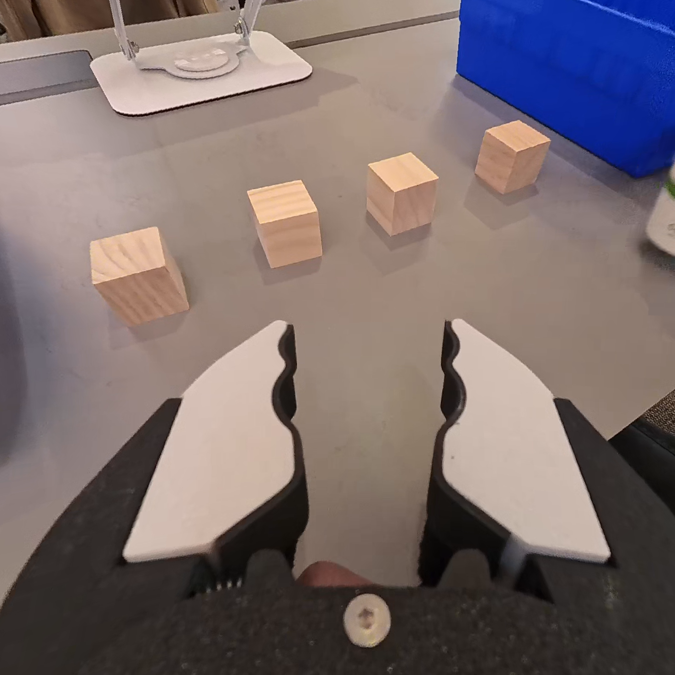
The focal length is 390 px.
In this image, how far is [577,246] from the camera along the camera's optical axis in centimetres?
28.5

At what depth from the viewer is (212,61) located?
1.570 ft

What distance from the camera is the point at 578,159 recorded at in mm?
357

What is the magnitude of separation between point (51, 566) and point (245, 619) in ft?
0.11

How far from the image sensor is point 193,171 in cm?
36.4

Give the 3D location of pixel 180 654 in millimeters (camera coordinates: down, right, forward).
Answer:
(38, -18, 46)

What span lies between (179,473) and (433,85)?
1.712 feet

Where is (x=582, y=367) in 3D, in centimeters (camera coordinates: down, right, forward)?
(1.9, 15.1, 22.1)

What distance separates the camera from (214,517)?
0.217 feet

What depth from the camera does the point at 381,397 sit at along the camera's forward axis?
21.8 cm

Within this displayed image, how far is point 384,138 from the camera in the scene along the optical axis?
0.39 meters

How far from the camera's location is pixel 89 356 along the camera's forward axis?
0.25 meters

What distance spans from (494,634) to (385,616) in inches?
0.54

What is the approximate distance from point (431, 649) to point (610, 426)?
209mm

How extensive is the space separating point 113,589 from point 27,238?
1.118ft

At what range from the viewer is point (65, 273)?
0.29 m

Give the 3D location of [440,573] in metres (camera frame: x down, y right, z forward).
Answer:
(0.106, 0.047, 0.164)
